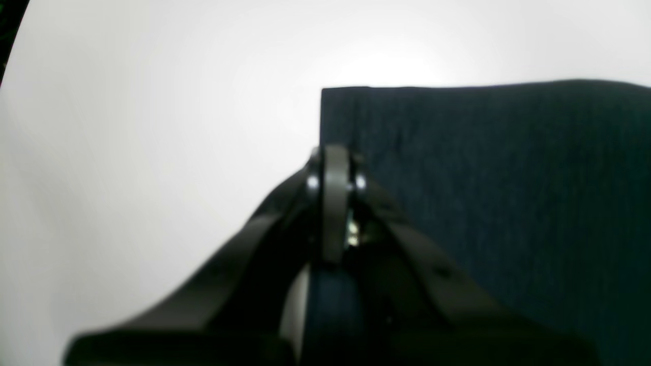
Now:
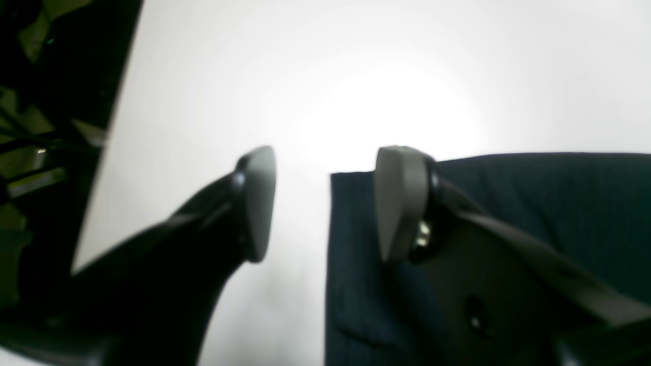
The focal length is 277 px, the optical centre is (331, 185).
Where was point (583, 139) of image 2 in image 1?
out of view
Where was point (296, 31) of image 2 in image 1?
out of view
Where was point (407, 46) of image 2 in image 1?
out of view
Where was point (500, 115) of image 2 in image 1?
[583, 19]
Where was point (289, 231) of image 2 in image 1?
[255, 186]
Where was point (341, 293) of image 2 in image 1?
[331, 280]
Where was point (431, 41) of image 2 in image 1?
out of view
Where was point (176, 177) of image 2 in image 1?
[88, 105]
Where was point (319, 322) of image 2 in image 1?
[297, 321]
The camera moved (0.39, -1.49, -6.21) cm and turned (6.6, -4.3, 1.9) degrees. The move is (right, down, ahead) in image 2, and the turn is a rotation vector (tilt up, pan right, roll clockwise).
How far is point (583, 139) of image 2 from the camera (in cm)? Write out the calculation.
Same point in image 1: out of view, so can't triangulate
Depth by eye ≈ 15.7 cm
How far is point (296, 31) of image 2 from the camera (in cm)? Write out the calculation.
Same point in image 1: out of view, so can't triangulate
Depth by eye ≈ 22.9 cm
